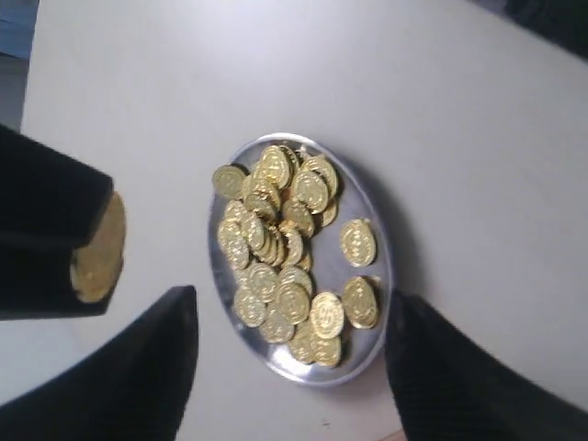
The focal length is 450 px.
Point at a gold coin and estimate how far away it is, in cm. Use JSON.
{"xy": [327, 317], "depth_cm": 34.3}
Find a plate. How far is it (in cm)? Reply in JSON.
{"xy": [332, 270], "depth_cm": 34.6}
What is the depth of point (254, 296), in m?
0.401
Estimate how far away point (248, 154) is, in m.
0.387
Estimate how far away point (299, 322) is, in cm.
36.5
